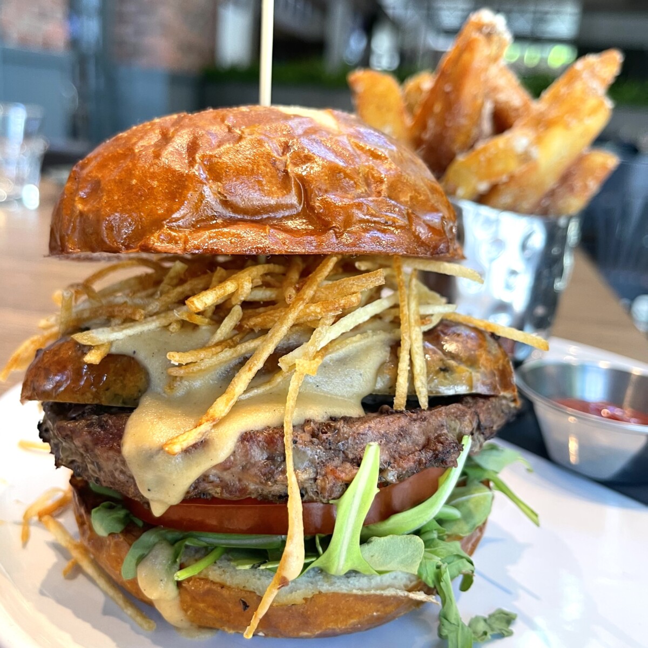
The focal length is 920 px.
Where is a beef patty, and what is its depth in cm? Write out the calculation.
Location: (265, 447)
Edges: (55, 454), (512, 415)
Apparent span = sqrt((512 - 55)^2 + (454 - 415)^2) = 459 px
True span: about 11.1 cm
Depth = focal length * true span / apparent span = 920 * 11.1 / 459 = 22.2 cm
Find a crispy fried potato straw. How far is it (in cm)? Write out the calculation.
Location: (295, 507)
Edges: (249, 637), (324, 318)
Apparent span = sqrt((324 - 249)^2 + (637 - 318)^2) = 328 px
True span: about 7.3 cm
Depth = focal length * true span / apparent span = 920 * 7.3 / 328 = 20.5 cm
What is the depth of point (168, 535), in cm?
23.1
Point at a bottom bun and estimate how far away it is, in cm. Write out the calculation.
Location: (245, 588)
Edges: (83, 543), (420, 605)
Apparent span = sqrt((420 - 83)^2 + (605 - 543)^2) = 343 px
True span: about 8.4 cm
Depth = focal length * true span / apparent span = 920 * 8.4 / 343 = 22.5 cm
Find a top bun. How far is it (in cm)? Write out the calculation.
Location: (254, 190)
Edges: (66, 190), (441, 190)
Apparent span = 441 - 66 = 375 px
True span: about 9.2 cm
Depth = focal length * true span / apparent span = 920 * 9.2 / 375 = 22.6 cm
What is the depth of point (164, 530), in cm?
23.3
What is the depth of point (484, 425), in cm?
24.3
